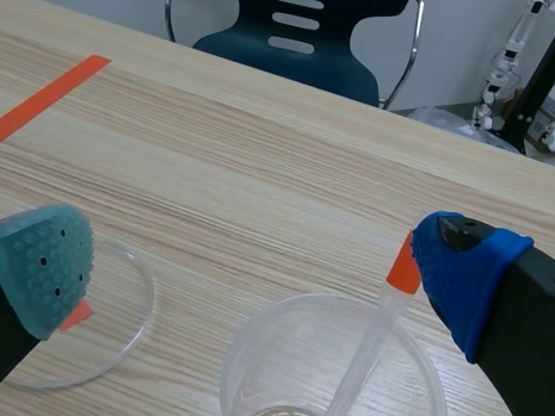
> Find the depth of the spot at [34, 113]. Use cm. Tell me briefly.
The range from the camera to the spot at [34, 113] is 37.0 centimetres.
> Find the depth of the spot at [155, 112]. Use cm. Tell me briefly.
The range from the camera to the spot at [155, 112] is 39.4 centimetres.
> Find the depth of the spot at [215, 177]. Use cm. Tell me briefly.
The range from the camera to the spot at [215, 177] is 35.1 centimetres.
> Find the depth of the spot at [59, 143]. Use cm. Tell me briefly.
The range from the camera to the spot at [59, 143] is 35.2 centimetres.
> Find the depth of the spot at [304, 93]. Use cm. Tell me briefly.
The range from the camera to the spot at [304, 93] is 44.6 centimetres.
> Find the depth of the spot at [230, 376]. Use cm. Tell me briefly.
The range from the camera to the spot at [230, 376] is 15.9 centimetres.
